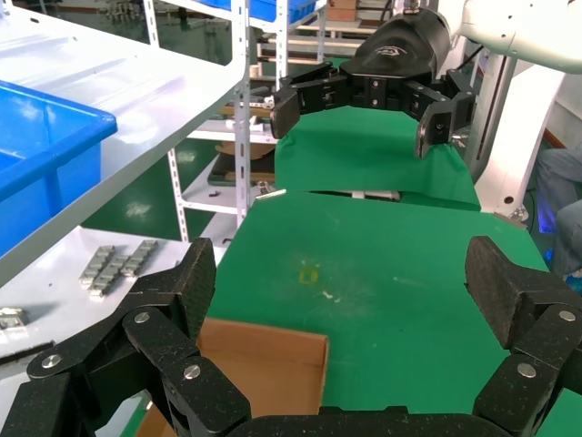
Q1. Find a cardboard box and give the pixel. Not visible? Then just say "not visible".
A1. (262, 364)

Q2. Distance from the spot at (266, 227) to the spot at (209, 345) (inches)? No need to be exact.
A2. 12 inches

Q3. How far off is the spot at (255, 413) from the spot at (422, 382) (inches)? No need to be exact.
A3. 9 inches

